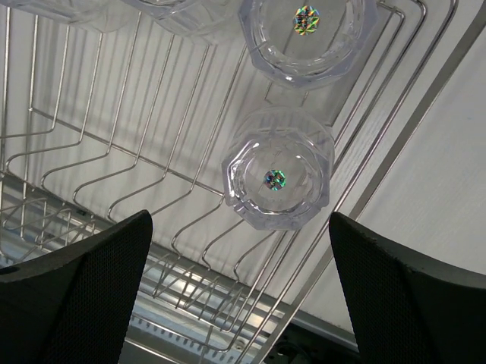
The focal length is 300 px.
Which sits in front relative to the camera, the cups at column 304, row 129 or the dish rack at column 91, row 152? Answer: The cups
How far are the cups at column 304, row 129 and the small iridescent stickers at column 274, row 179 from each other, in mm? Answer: 34 mm
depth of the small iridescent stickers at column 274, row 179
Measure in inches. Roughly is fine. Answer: 7 in
